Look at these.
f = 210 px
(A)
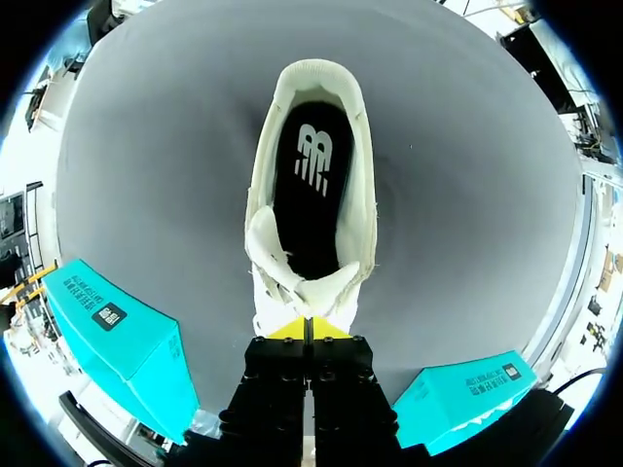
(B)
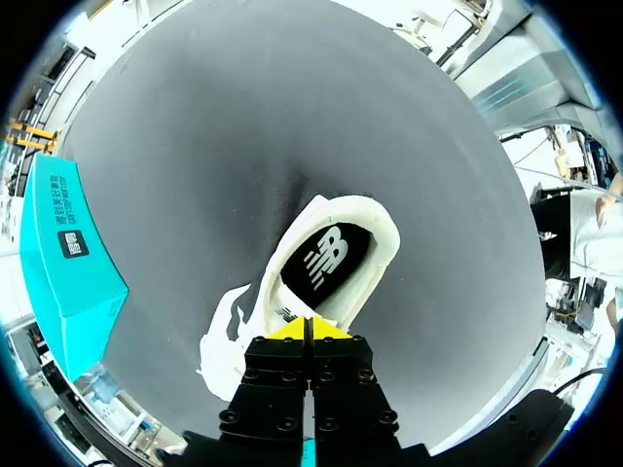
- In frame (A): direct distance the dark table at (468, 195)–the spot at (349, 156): 17.1 centimetres
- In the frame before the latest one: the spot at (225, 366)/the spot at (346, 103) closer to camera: The spot at (346, 103)
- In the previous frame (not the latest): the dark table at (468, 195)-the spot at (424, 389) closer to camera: The dark table at (468, 195)
